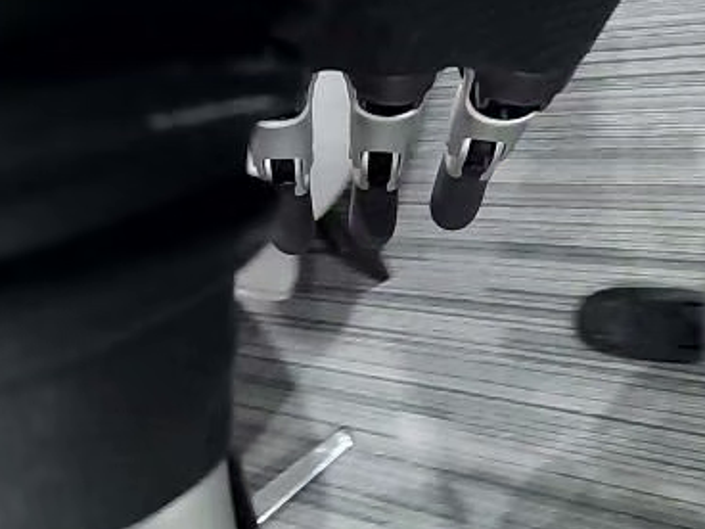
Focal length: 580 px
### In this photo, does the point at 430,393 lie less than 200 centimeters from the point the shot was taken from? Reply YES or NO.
YES

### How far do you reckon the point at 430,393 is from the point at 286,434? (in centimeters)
18.9 centimeters

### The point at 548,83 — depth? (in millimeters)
Somewhere near 111 millimeters.

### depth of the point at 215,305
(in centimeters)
6.4 centimeters, roughly.

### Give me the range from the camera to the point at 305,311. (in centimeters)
68.9 centimeters, roughly.

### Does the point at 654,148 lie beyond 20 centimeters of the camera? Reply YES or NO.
YES

